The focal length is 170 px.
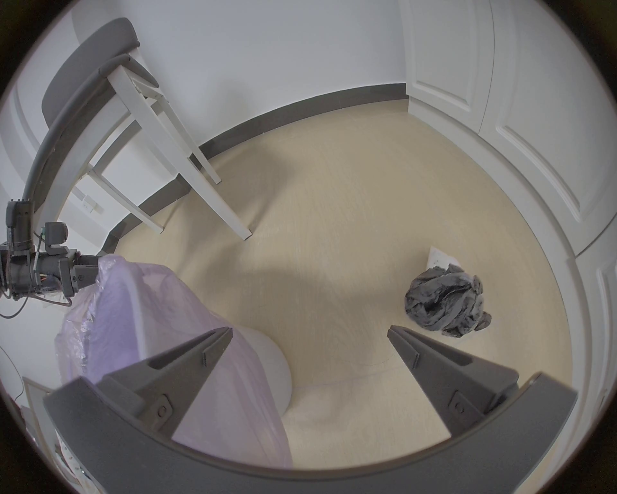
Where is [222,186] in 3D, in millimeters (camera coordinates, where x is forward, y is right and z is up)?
(575, -329, 235)

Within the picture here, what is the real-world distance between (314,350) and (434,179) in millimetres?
475

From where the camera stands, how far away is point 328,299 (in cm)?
28.2

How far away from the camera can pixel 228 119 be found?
650 millimetres

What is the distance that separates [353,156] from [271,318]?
19.31 inches

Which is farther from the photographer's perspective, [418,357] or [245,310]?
[245,310]

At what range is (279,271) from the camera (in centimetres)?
33.3

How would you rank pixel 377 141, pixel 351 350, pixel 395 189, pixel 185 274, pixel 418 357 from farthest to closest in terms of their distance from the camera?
pixel 377 141 > pixel 185 274 > pixel 395 189 > pixel 351 350 > pixel 418 357

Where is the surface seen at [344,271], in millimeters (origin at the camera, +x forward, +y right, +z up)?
(299, 67, -45)

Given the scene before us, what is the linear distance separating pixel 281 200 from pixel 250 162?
1.045ft

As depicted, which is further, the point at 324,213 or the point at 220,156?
the point at 220,156

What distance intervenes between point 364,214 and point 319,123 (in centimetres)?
57.5

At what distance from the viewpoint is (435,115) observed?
1.342ft

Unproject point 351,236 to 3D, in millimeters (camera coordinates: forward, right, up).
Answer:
(331, 87, 22)

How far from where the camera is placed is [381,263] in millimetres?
288

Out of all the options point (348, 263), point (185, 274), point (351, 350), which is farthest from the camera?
point (185, 274)

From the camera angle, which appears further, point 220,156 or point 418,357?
point 220,156

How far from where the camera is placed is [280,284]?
0.319 m

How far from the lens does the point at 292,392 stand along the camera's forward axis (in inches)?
8.55

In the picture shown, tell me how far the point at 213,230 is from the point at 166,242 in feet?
0.852

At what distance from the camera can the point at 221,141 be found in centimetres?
72.9

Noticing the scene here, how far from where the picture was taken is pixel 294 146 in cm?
58.3

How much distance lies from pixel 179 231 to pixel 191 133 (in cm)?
56.4
